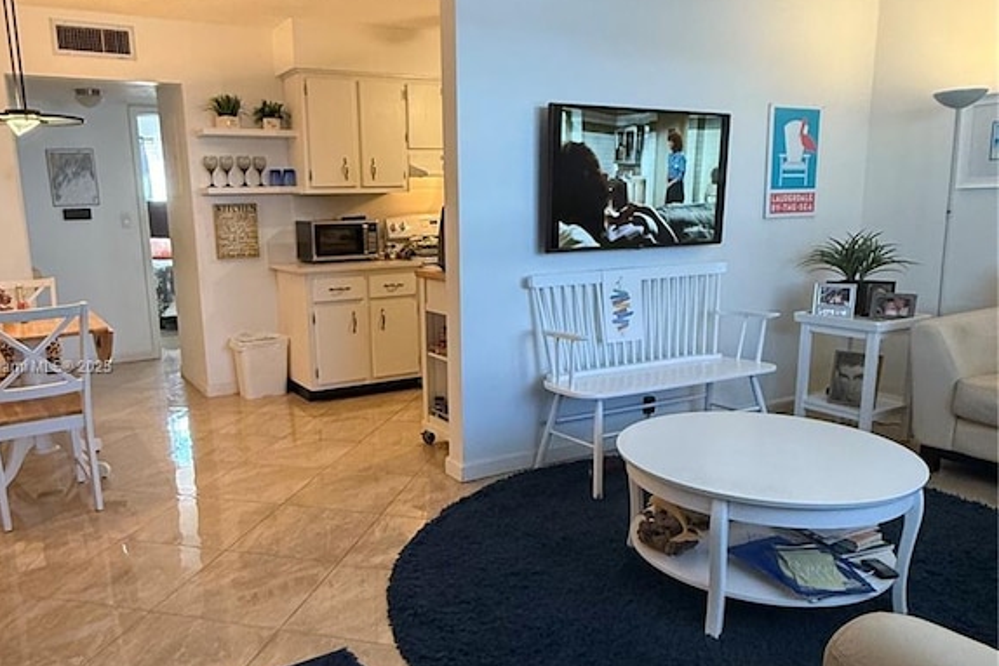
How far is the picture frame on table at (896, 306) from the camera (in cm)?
385.2
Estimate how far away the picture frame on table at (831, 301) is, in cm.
402.0
